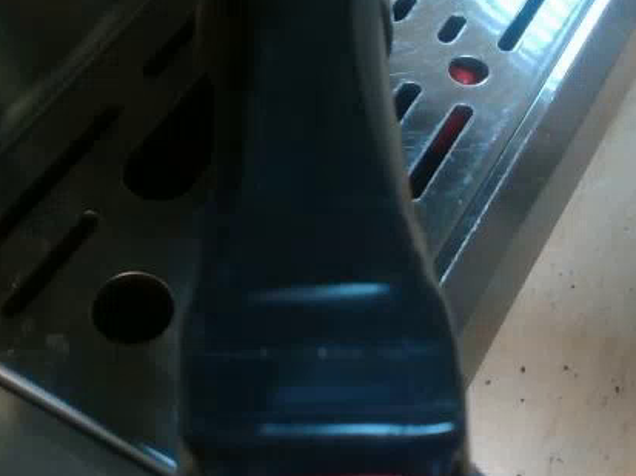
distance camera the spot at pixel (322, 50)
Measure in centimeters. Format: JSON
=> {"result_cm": 11.6}
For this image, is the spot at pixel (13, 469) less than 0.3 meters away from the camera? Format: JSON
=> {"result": true}
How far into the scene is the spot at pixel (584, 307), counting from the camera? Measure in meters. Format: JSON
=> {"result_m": 0.290}
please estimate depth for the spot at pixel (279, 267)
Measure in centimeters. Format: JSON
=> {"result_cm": 9.4}
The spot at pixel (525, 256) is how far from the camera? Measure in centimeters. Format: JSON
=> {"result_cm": 25.4}
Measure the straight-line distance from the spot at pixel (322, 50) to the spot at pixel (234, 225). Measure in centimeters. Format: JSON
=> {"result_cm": 2.9}
